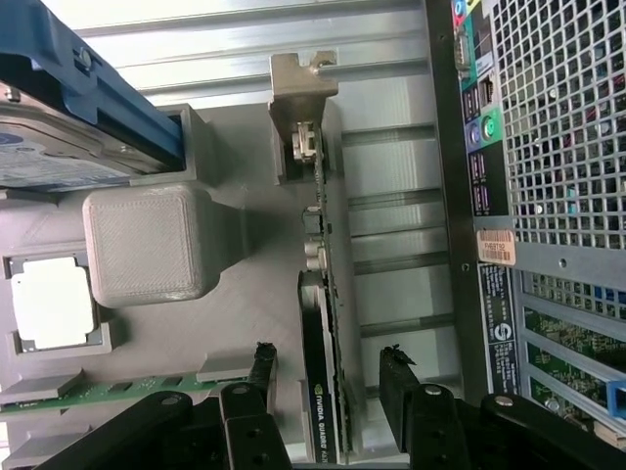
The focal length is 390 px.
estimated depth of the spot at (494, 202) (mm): 199
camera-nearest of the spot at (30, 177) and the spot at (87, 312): spot at (30, 177)
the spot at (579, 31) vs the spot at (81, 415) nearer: spot at (579, 31)
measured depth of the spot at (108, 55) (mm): 232
